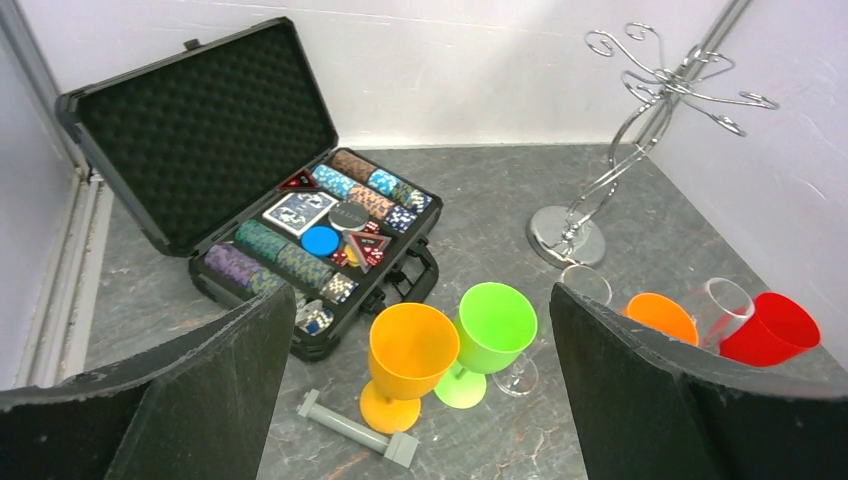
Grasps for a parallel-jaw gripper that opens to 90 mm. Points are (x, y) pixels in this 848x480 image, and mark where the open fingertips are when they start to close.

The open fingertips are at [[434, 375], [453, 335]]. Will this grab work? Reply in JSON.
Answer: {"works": false, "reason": "finger_hits_object"}

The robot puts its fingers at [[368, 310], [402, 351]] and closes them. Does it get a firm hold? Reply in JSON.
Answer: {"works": true}

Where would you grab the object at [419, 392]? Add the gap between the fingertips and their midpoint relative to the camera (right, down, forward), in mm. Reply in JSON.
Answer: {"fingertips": [[359, 345], [437, 398]], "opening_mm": 90, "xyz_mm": [-32, 124, 413]}

